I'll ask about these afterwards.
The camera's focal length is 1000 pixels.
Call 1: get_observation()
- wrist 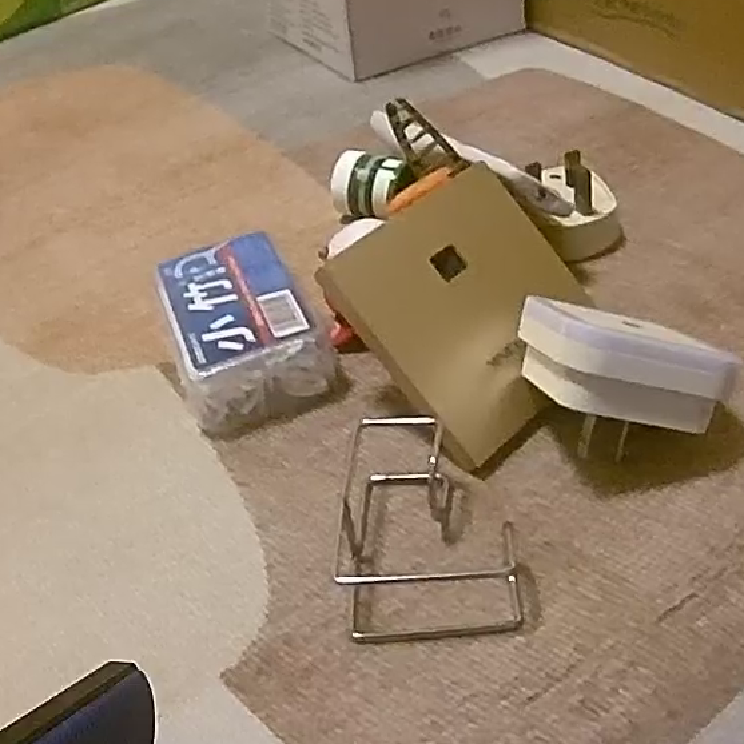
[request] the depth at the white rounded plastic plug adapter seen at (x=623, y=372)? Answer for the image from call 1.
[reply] approx. 309 millimeters
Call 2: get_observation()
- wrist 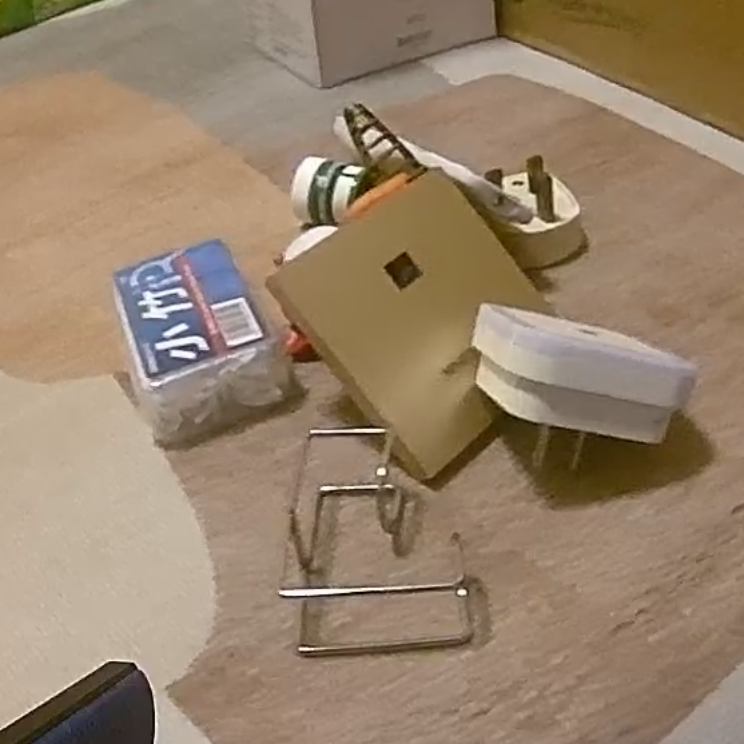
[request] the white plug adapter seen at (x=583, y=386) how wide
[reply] approx. 33 millimeters
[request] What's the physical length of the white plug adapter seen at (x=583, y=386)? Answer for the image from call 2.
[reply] approx. 68 millimeters
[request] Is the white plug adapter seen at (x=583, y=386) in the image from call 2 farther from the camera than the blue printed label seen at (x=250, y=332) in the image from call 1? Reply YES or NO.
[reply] NO
